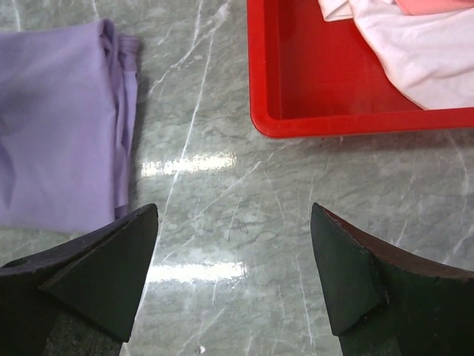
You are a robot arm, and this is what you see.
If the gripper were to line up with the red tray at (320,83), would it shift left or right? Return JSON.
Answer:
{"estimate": "right"}
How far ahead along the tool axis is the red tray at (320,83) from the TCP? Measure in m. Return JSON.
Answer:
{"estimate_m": 0.175}
